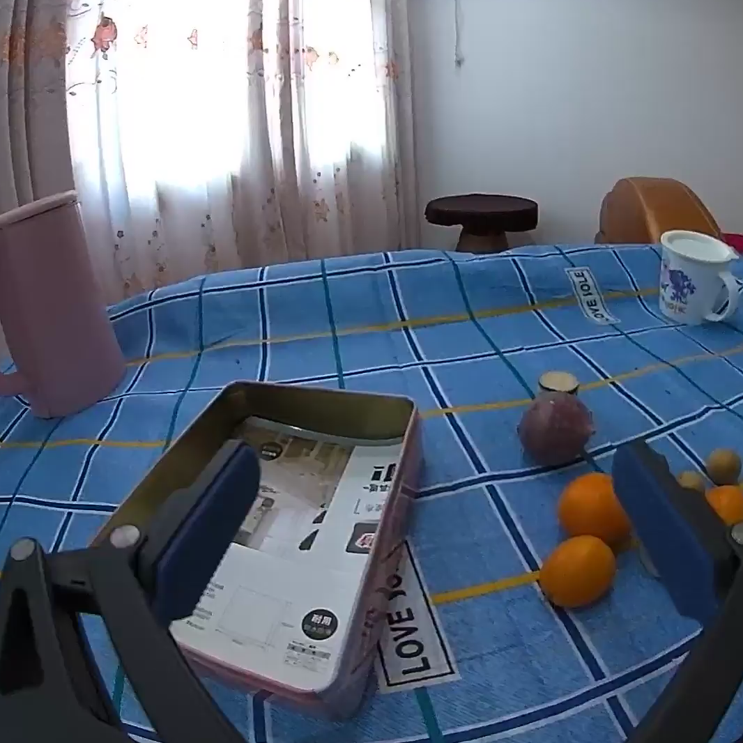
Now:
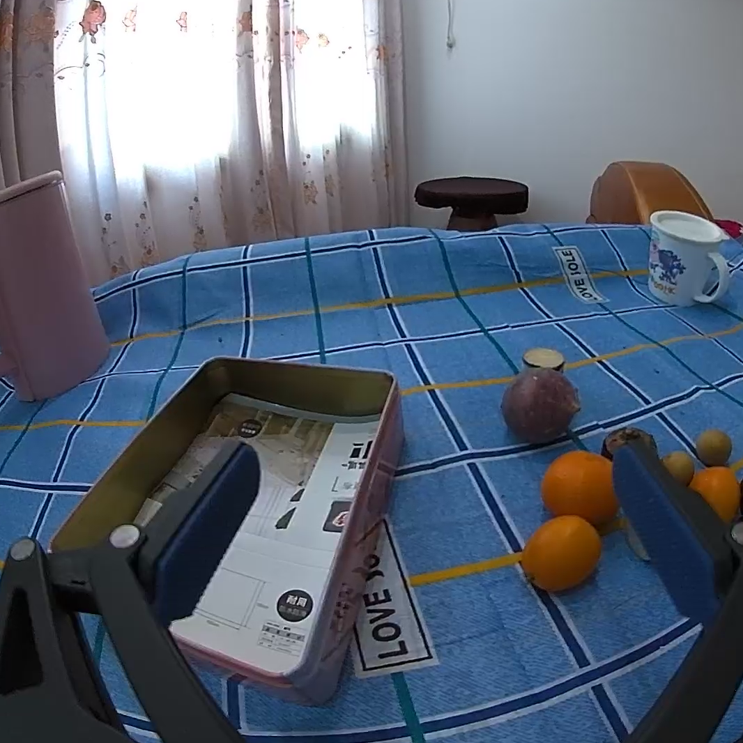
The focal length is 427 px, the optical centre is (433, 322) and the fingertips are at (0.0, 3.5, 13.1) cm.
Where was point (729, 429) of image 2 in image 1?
[738, 447]
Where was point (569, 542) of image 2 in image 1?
[584, 560]
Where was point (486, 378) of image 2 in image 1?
[502, 401]
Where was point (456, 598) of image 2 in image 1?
[476, 616]
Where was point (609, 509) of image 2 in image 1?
[623, 529]
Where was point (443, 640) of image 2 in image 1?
[464, 656]
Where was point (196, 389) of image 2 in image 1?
[216, 412]
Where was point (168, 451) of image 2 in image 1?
[188, 472]
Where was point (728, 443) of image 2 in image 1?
[737, 462]
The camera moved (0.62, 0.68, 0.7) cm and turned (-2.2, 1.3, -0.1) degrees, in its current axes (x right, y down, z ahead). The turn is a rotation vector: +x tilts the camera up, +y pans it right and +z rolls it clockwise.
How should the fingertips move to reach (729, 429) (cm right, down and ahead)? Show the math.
Match in image 1: (738, 447)
Lens distortion: too large to triangulate
Depth by eye ≈ 25.8 cm
Right of the camera ≈ 22.3 cm
Down from the camera ≈ 8.0 cm
Offset = (right, down, depth) - fingertips = (22.3, 8.0, 25.8) - (0.0, 3.5, 13.1) = (22.3, 4.5, 12.7) cm
Between the fingers? no
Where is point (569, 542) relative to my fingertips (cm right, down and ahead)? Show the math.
Match in image 1: (584, 560)
Lens distortion: too large to triangulate
Depth by eye ≈ 17.0 cm
Right of the camera ≈ 6.2 cm
Down from the camera ≈ 10.1 cm
Offset = (right, down, depth) - fingertips = (6.2, 10.1, 17.0) - (0.0, 3.5, 13.1) = (6.2, 6.6, 3.9) cm
Between the fingers? no
